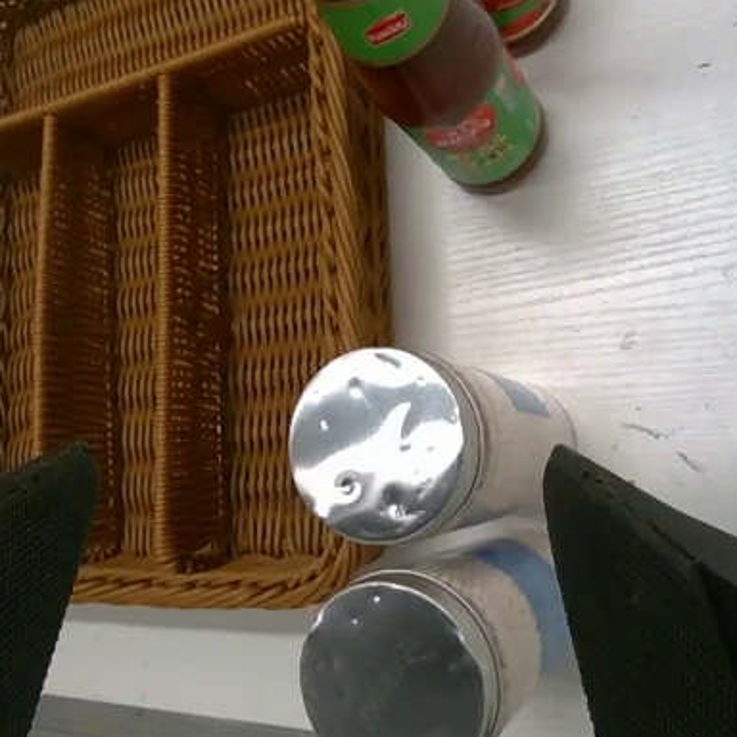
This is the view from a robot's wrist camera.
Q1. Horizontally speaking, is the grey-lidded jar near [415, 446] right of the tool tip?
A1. Yes

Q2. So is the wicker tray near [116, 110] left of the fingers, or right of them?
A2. left

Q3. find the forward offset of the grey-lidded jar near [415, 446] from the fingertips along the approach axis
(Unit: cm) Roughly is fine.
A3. 4

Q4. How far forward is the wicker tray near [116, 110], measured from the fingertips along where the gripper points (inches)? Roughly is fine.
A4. 12

